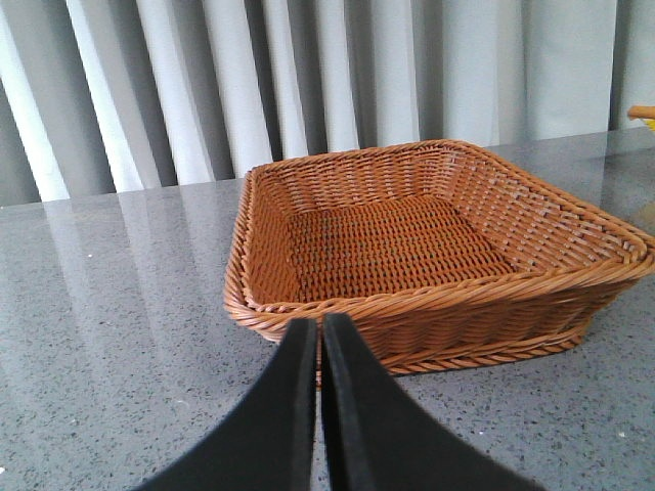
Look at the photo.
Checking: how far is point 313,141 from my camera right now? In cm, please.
76.4
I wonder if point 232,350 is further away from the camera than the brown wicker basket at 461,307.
yes
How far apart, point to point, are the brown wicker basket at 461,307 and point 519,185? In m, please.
0.201
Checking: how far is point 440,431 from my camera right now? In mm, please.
69
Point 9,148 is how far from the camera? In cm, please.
74.2
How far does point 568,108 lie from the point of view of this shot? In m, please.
0.753
